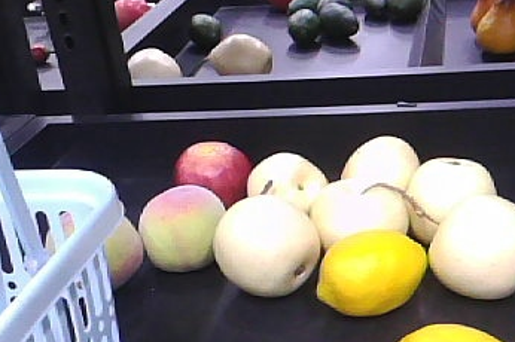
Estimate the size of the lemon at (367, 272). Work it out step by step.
Real span ≈ 8.1 cm
Opposite edges: (319, 272), (423, 272)
Span in the image = 423 - 319 = 104 px
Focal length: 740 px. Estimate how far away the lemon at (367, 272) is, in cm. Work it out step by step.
Distance from the camera = focal length × real span / span in the image = 740 × 8.1 / 104 = 57.6 cm
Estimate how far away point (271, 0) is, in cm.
148.0
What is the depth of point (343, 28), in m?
1.256
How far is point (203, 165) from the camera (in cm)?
70.8
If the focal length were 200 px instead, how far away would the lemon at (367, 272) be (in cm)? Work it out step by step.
Distance from the camera = focal length × real span / span in the image = 200 × 8.1 / 104 = 15.6 cm
